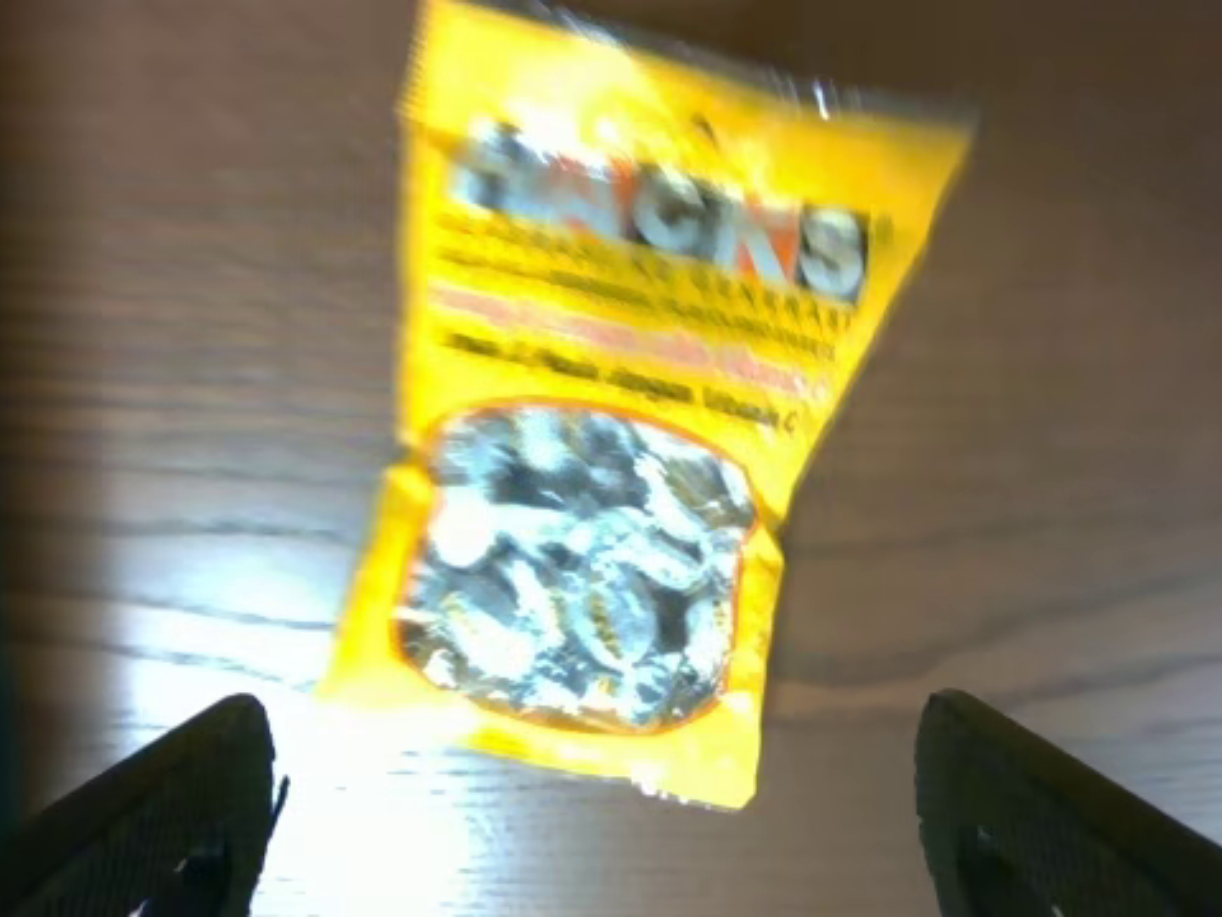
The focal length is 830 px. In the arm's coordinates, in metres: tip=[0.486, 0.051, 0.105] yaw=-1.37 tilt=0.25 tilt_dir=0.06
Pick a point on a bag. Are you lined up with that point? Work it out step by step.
Bag: pixel (673, 205)
Where the gripper would land: (569, 537)
Gap right in the picture ≈ 0.021 m
Gap up in the picture ≈ 0.071 m
Picture right, in the arm's axes = (cos(yaw), sin(yaw)) = (cos(-1.37), sin(-1.37)) = (0.199, -0.980)
Picture up, in the arm's axes = (-sin(yaw), cos(yaw)) = (0.980, 0.199)
Move = gap right × picture right + gap up × picture up = 0.021 × (0.199, -0.980) + 0.071 × (0.980, 0.199) = (0.074, -0.006) m
Target = tip + move = (0.486, 0.051) + (0.074, -0.006) = (0.560, 0.045) m
Length of the move = √(0.074² + (-0.006)²) = 0.074 m
Lined up (within 0.02 m)? 0.074 ≥ 0.02, so no
